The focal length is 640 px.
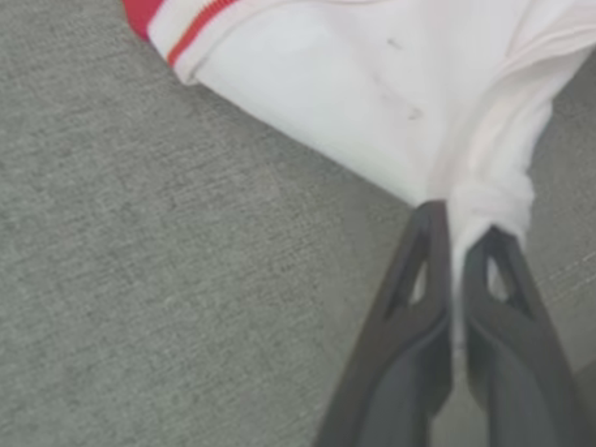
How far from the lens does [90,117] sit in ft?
0.578

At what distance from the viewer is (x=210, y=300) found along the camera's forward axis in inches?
6.67

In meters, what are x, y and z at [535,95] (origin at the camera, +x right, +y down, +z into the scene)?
(0.049, -0.027, 0.127)

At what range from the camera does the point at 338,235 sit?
6.77 inches

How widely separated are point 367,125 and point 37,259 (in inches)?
3.24

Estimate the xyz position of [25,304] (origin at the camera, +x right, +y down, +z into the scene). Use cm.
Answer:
(-5.9, 1.8, 16.9)

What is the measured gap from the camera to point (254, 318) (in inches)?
6.67

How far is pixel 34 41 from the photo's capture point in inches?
7.08

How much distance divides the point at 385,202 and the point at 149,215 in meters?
0.057

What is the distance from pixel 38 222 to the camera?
171mm

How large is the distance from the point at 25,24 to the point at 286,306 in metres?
0.097

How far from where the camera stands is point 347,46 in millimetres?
154

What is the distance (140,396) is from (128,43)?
8.8 centimetres

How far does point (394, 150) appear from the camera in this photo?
146 millimetres

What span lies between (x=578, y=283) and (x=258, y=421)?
0.324 ft

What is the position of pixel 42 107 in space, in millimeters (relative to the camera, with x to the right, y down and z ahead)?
(-60, -29, 177)

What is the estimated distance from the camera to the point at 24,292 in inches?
6.65

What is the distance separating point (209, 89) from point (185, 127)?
1.2 centimetres
